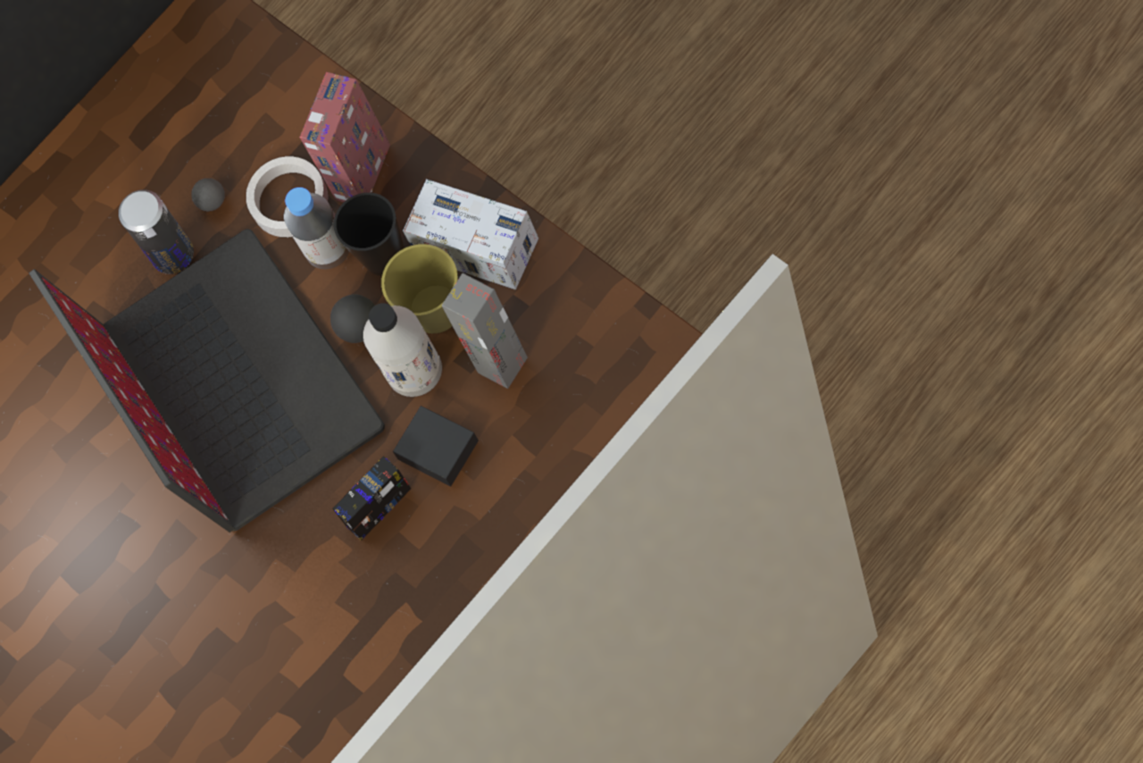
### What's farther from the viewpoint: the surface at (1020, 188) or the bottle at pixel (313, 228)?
the surface at (1020, 188)

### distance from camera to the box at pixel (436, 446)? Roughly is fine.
3.2 metres

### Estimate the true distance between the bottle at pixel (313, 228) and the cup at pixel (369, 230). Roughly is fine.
0.1 metres

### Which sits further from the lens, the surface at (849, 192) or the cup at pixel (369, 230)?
the surface at (849, 192)

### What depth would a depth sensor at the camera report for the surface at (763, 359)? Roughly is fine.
2.9 metres

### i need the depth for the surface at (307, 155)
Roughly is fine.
3.4 metres

